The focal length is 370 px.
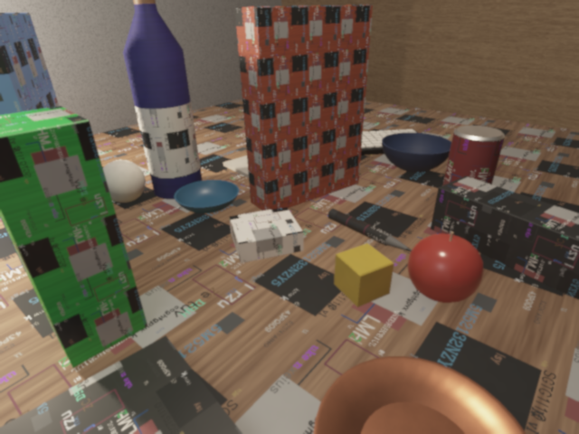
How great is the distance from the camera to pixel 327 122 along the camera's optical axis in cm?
58.1

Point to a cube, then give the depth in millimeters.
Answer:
(363,274), 380 millimeters

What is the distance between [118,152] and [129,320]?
0.612 metres

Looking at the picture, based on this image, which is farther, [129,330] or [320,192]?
[320,192]

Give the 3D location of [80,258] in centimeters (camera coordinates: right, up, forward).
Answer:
(-17.5, -3.4, 30.8)

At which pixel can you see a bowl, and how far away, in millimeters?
[418,146], 782 millimeters

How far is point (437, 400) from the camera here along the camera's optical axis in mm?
297

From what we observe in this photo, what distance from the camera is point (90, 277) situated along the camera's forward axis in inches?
12.58

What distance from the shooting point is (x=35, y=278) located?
0.948 feet

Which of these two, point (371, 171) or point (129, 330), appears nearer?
point (129, 330)

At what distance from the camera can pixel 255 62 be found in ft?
1.583

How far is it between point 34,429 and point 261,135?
0.401 metres

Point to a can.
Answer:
(474, 154)

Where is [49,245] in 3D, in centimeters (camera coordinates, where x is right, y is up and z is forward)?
(-18.7, -2.2, 28.8)

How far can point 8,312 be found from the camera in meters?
0.405

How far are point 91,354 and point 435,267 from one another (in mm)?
343

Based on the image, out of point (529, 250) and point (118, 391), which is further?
point (529, 250)

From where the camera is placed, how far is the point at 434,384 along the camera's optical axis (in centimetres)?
30.3

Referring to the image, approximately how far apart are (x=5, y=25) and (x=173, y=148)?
0.831 ft

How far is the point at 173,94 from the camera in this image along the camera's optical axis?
0.565 meters
